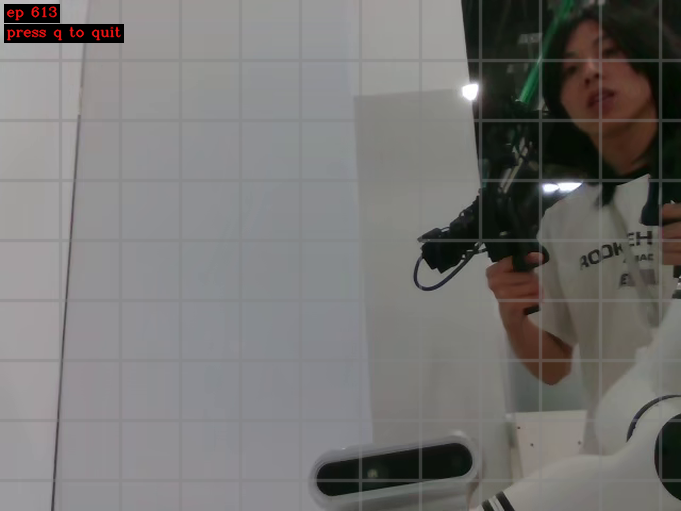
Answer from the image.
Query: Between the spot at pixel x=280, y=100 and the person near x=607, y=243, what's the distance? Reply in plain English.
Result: The estimated distance from the person near x=607, y=243 to the spot at pixel x=280, y=100 is 595 mm.
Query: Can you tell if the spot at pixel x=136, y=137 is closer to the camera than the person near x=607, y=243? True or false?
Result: true
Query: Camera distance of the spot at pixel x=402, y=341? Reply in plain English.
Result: The depth of the spot at pixel x=402, y=341 is 1761 mm.
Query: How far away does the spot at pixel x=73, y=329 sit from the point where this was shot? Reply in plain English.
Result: The distance between the lens and the spot at pixel x=73, y=329 is 848 mm.
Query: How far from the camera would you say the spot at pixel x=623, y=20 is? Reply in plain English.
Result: The camera's distance to the spot at pixel x=623, y=20 comes out to 1036 mm.
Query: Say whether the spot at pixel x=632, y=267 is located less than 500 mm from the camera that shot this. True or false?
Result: false
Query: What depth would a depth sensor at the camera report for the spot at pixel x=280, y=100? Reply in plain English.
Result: The spot at pixel x=280, y=100 is at a depth of 966 mm.
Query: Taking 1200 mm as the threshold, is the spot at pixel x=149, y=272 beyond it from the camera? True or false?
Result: false
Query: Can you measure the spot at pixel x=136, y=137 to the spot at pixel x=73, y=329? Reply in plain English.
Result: Going straight from the spot at pixel x=136, y=137 to the spot at pixel x=73, y=329 covers 285 mm.
